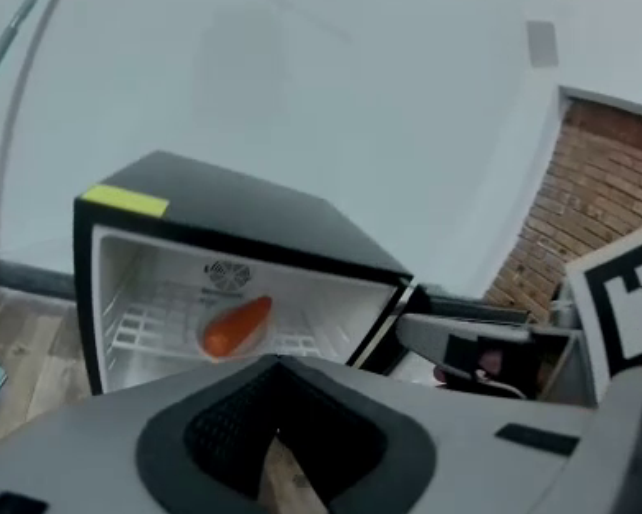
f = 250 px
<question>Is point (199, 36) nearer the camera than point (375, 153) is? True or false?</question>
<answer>true</answer>
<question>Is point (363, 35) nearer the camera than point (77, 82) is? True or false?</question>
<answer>false</answer>
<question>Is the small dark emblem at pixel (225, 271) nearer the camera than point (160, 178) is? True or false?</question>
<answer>false</answer>
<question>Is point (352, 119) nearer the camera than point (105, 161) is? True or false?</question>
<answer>false</answer>
